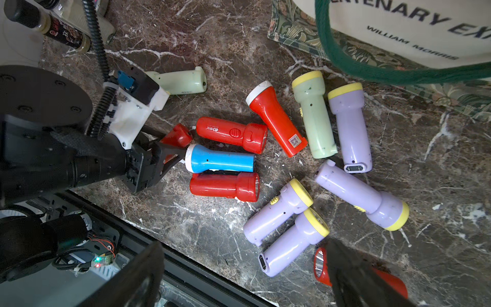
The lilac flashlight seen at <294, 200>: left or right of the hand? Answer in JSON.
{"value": "right"}

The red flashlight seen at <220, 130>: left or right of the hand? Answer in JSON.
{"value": "left"}

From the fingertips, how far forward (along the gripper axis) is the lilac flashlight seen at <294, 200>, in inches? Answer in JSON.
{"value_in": 5.4}

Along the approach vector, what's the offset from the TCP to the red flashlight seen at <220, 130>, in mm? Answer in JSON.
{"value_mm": 205}

